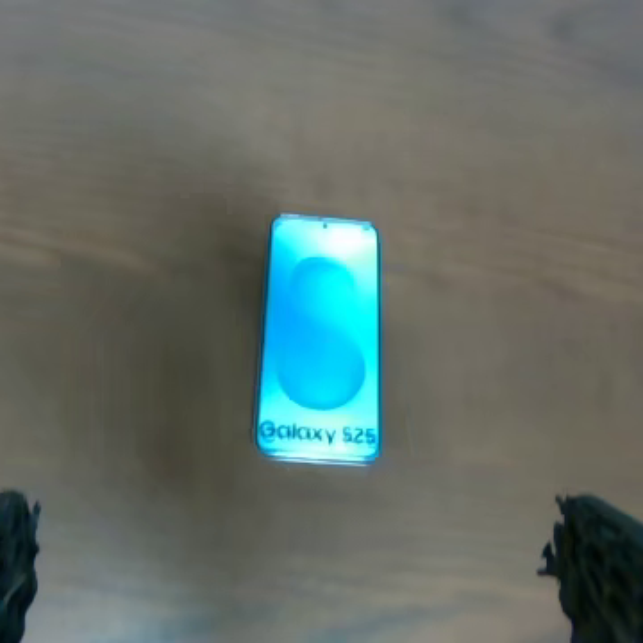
### How far do the arm's fingertips sit from the phone? Use cm.
23.4 centimetres

